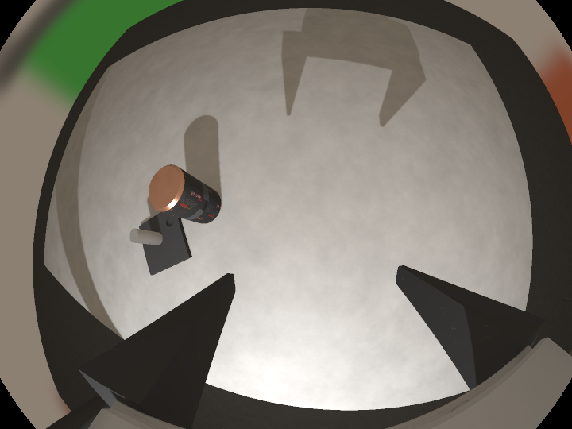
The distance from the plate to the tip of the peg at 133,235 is 2.6 inches.
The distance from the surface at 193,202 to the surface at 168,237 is 5.4 inches.
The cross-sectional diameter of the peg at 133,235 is 1.0 inches.
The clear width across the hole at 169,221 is 0.8 inches.
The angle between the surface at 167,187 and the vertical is 90°.
